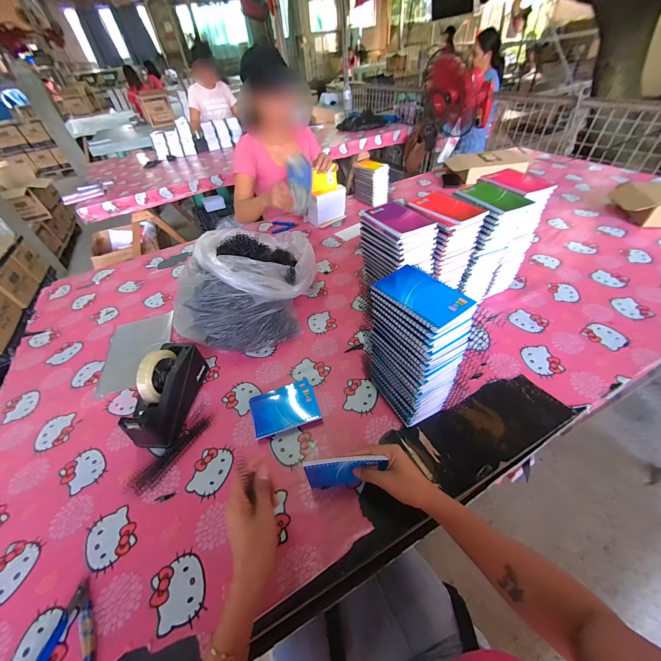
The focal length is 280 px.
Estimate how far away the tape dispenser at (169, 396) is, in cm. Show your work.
Edge pixels: (186, 343), (139, 447)
Actual span ~ 23.7 cm
Span in the image = sqrt((186 - 139)**2 + (447 - 343)**2) = 114 px
Distance from the camera = focal length * actual span / span in the image = 280 * 23.7 / 114 = 58.2 cm
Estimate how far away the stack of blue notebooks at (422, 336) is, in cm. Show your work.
Edge pixels: (409, 264), (409, 426)
Actual span ~ 29.5 cm
Span in the image = 426 - 264 = 162 px
Distance from the camera = focal length * actual span / span in the image = 280 * 29.5 / 162 = 51.0 cm
